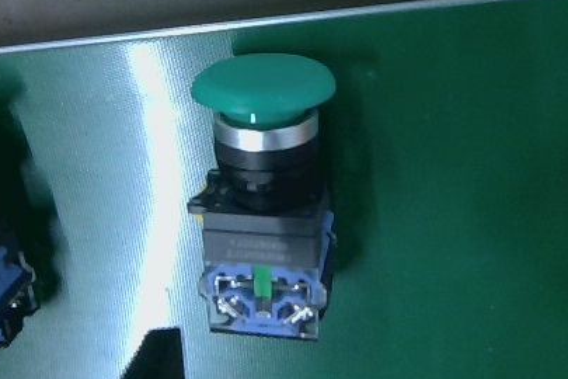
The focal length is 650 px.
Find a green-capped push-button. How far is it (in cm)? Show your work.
Position in the image: (262, 91)
Edge pixels: (192, 91), (334, 91)
Size in the image = 334 − 192 = 142 px
Actual size ≈ 3.8 cm
Distance = focal length × actual size / size in the image = 650 × 3.8 / 142 = 17.4 cm
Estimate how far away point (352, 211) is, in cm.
20.4
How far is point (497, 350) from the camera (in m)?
0.21
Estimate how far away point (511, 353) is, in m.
0.21
